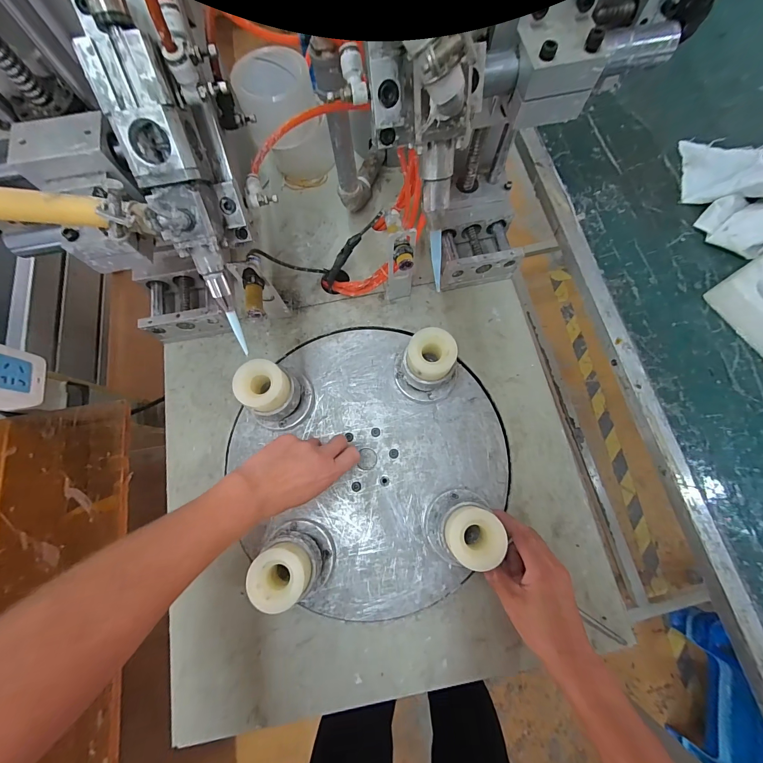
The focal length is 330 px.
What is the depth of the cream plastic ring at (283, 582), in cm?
31.4
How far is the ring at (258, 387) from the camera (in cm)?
36.2
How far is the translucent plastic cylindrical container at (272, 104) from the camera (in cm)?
46.7
